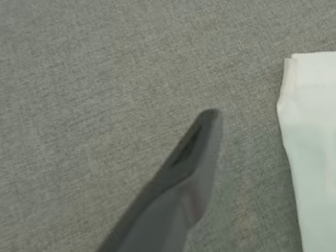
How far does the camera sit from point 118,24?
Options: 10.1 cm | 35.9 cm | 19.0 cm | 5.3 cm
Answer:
19.0 cm
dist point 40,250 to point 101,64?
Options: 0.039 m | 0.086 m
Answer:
0.086 m
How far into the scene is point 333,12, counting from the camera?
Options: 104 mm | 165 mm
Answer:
165 mm
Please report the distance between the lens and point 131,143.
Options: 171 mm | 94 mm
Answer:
171 mm
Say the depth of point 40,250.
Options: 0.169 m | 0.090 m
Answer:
0.169 m
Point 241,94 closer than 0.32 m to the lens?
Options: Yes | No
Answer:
Yes
